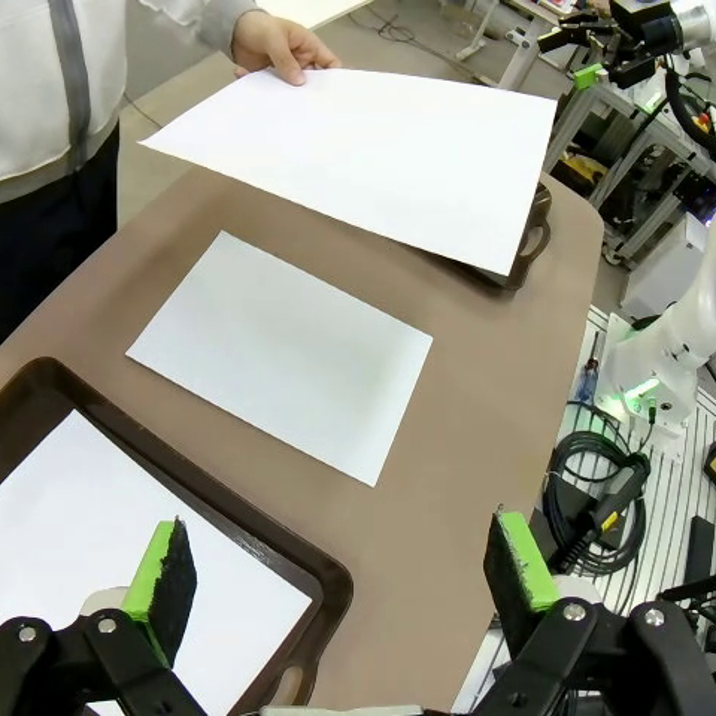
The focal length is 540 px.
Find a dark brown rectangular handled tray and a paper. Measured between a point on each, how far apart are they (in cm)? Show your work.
Dark brown rectangular handled tray: at (44, 391), depth ≈ 49.9 cm
Paper: at (261, 339), depth ≈ 59.8 cm
Offset across the image ≈ 22.5 cm
Depth offset = 59.8 - 49.9 = 9.9 cm
Total distance = √(offset across the image² + depth offset²) = √(22.5² + 9.9²) = 24.6 cm
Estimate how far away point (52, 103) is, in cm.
46.4
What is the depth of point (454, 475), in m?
0.586
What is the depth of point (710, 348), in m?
0.745
